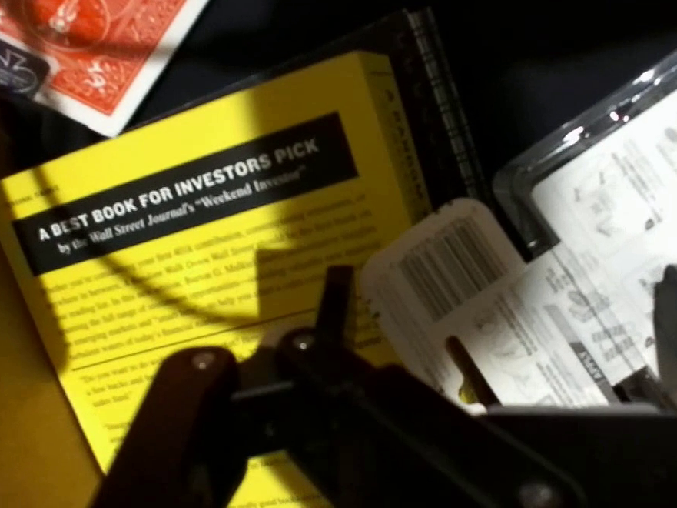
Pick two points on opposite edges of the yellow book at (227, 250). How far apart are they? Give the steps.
Physical size: about 14.3 cm
Edge pixels: (38, 330), (419, 170)
Size in pixels = sqrt((419 - 38)^2 + (330 - 170)^2) = 413 px
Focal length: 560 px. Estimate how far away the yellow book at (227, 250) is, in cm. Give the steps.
Distance = focal length * physical size / size in pixels = 560 * 14.3 / 413 = 19.4 cm
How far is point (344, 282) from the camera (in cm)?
14.4
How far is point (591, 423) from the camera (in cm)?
9.5
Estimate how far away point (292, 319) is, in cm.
18.0
